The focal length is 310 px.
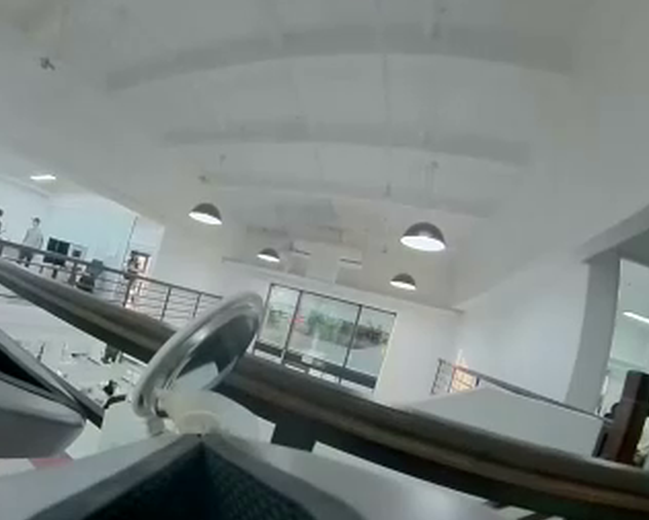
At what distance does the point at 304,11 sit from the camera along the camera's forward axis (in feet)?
8.151

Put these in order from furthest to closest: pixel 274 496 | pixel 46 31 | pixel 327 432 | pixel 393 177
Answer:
pixel 393 177
pixel 46 31
pixel 327 432
pixel 274 496

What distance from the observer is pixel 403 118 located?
354.9 centimetres

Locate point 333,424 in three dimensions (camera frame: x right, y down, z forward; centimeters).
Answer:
(2.2, 20.8, 37.9)

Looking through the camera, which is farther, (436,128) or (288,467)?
(436,128)

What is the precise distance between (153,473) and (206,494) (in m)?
0.030

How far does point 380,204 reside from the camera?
5165mm

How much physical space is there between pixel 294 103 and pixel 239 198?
254.3 centimetres

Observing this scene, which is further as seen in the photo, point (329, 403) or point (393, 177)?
point (393, 177)

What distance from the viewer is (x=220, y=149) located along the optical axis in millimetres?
4467

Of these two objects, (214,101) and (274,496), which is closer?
(274,496)

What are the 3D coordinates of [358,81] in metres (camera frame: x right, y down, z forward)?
(0.444, -1.846, 3.174)

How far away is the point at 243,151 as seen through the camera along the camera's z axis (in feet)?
14.779

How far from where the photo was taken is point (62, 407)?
94 millimetres

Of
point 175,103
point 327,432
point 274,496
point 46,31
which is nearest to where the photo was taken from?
point 274,496

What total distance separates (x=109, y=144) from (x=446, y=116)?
14.894ft

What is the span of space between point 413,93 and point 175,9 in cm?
251.0

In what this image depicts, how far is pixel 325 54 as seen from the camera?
290.5 centimetres

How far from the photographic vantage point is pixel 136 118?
3.895 metres

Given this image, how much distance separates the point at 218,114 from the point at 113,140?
5.756 ft

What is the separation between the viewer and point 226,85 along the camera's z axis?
3355 millimetres

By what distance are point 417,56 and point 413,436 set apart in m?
3.294

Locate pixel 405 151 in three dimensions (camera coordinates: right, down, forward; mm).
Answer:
(1053, -1343, 4004)
